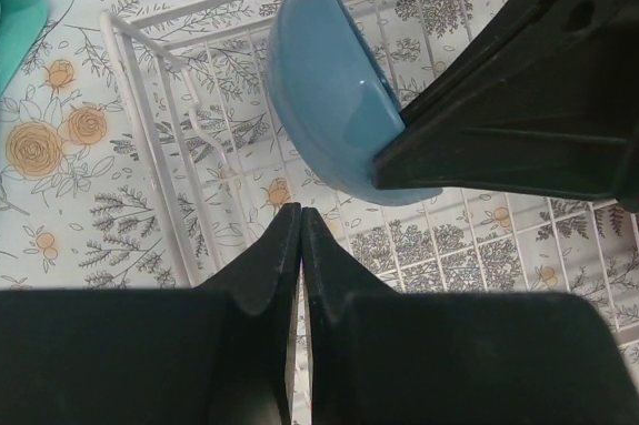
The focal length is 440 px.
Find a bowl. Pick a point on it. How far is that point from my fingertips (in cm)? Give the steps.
Where the fingertips would meet: pixel (300, 215), depth: about 14.9 cm
Bowl: pixel (325, 104), depth: about 15.6 cm
Ahead = object depth - fingertip depth = 15.6 - 14.9 = 0.7 cm
Right of the fingertips: about 0.9 cm
Down from the fingertips: about -3.9 cm
Distance = sqrt(ahead^2 + right^2 + down^2) = sqrt(0.7^2 + 0.9^2 + (-3.9)^2) = 4.1 cm
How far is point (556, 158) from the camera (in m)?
0.151
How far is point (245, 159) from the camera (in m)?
0.310
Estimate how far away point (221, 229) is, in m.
0.314
